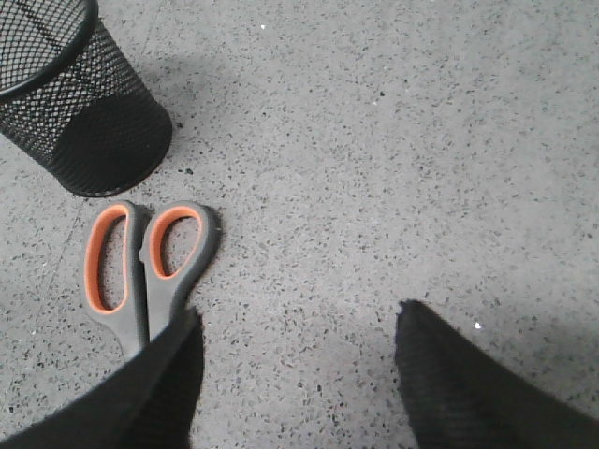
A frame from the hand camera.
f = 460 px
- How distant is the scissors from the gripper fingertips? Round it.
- approximately 6 inches
